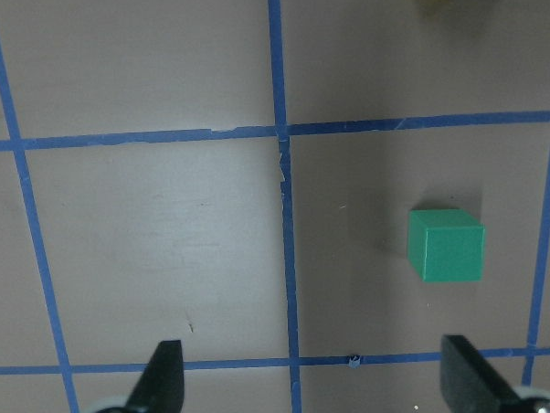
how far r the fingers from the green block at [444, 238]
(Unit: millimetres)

226

